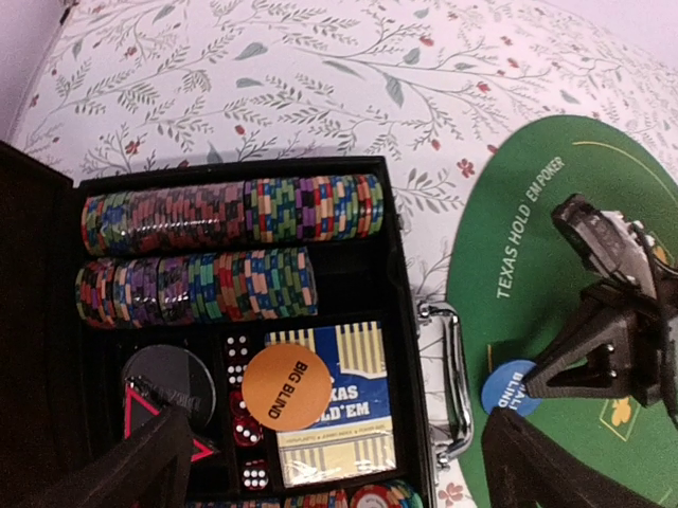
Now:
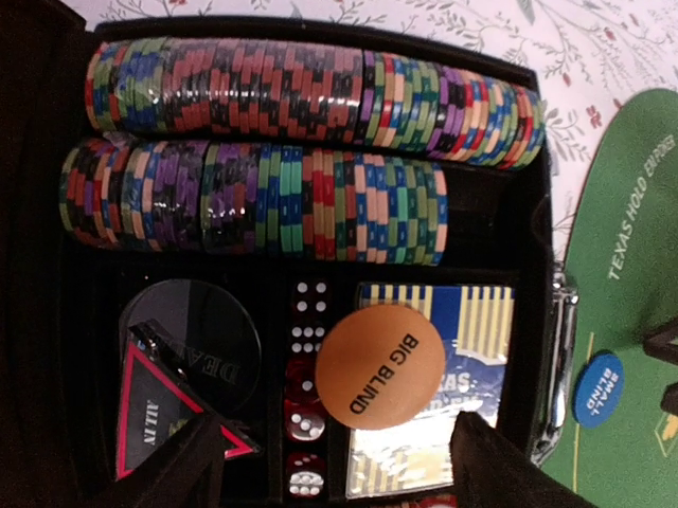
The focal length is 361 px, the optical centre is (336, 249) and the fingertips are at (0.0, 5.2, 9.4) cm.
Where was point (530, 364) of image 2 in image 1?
[404, 375]
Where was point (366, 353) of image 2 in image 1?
[272, 377]
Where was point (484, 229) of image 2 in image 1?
[364, 282]
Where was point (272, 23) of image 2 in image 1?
[191, 171]
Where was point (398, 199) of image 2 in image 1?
[272, 276]
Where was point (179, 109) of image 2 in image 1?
[140, 239]
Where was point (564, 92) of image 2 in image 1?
[433, 156]
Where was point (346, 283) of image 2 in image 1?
[258, 334]
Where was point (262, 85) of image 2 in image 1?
[185, 219]
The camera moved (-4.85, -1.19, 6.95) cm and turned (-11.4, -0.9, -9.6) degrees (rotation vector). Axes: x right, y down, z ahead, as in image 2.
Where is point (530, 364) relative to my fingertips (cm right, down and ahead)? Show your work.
In image 1: (404, 375)
Lens distortion: too large to triangulate
Depth by eye: about 13.0 cm
Right of the camera: about 8.0 cm
Down from the camera: about 4.8 cm
From the fingertips = (right, down, depth) - fingertips = (8.0, 4.8, 13.0) - (0.0, 5.2, 9.4) = (8.0, -0.4, 3.6) cm
Would closing now pinch that exact spot? no
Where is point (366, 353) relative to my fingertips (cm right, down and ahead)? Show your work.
In image 1: (272, 377)
Lens distortion: too large to triangulate
Depth by eye: about 12.1 cm
Right of the camera = (x - centre x) * depth / focal length = (366 - 336) * 12.1 / 361 = 1.0 cm
Down from the camera = (y - centre y) * depth / focal length = (353 - 249) * 12.1 / 361 = 3.5 cm
From the fingertips = (right, down, depth) - fingertips = (1.0, 3.5, 12.1) - (0.0, 5.2, 9.4) = (1.0, -1.7, 2.7) cm
Would closing now pinch that exact spot? no
